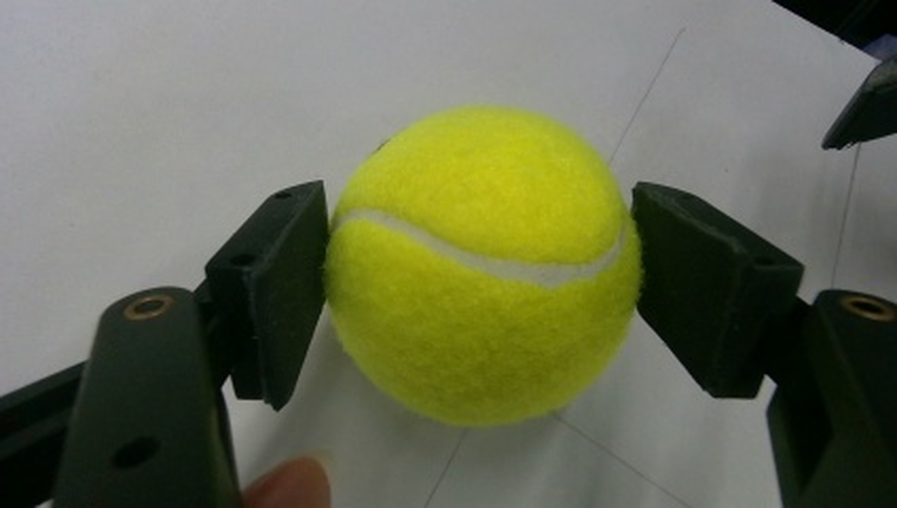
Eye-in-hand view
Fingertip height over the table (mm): 31
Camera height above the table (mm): 125
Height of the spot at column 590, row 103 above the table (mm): 0
